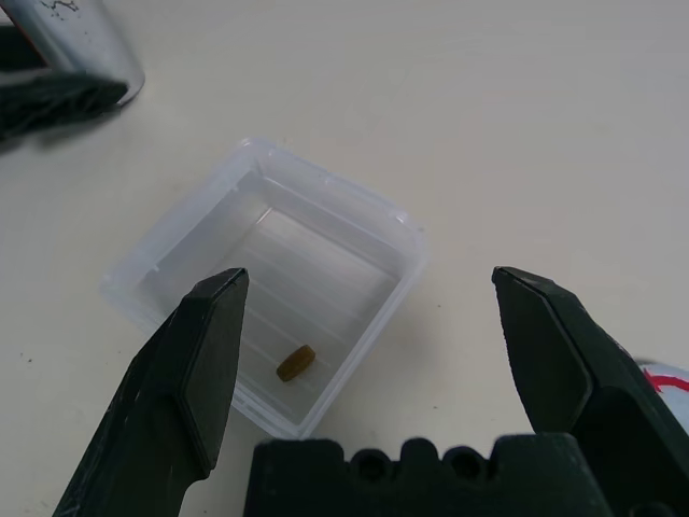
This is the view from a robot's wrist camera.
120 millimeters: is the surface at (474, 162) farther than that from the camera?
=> yes
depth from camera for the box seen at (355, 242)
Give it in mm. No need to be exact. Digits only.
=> 243
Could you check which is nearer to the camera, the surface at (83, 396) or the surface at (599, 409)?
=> surface at (599, 409)
